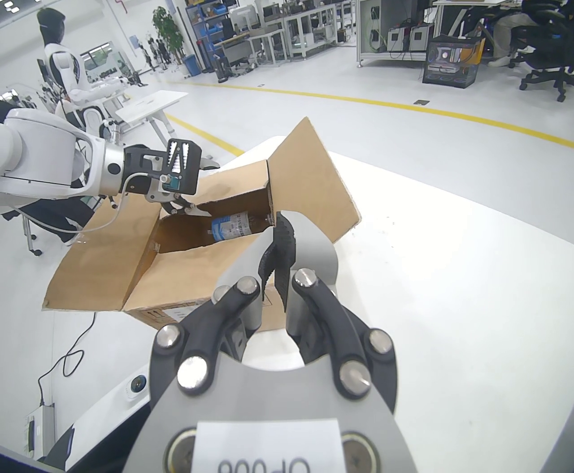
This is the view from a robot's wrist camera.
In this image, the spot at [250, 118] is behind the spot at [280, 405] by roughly 109 in.
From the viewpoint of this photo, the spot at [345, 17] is 167 in away.
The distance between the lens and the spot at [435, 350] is 12 in.
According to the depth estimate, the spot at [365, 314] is 14 in from the camera.
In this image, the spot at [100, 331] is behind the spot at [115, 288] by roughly 33 in.
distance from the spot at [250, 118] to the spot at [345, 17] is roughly 150 in
